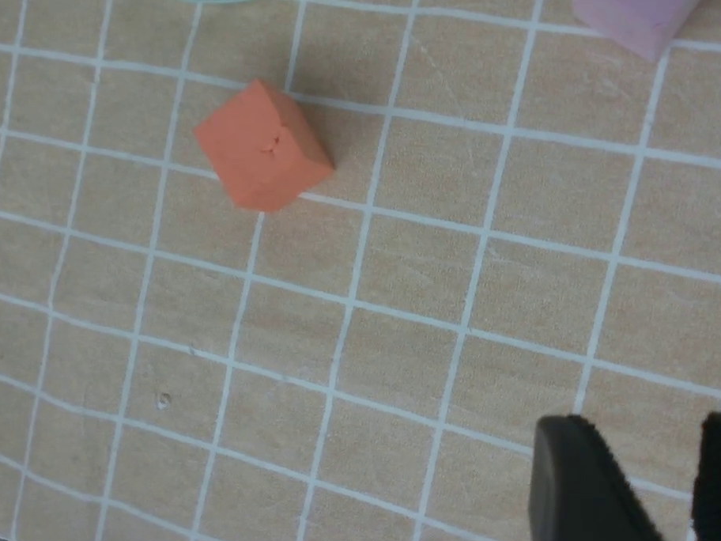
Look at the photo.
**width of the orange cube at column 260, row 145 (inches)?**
1.7 inches.

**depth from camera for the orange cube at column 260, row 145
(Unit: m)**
0.274 metres.

